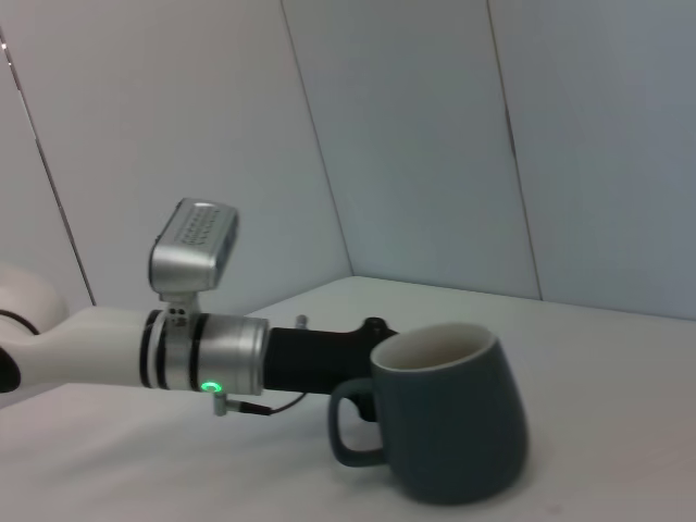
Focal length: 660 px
Input: I want to know how far the point at (362, 61) is from the camera. Answer in cm. A rough figure will do.
Output: 84
Input: what's the real distance the point at (272, 455) to the point at (335, 280)
Answer in cm. A rough figure will do.
Output: 54
Input: Where along the depth axis is the point at (324, 212), counting from the camera in cm? A rough figure will do.
Output: 103
Input: Need depth of the point at (50, 175) from the camera. Answer in cm. A rough figure will do.
Output: 83
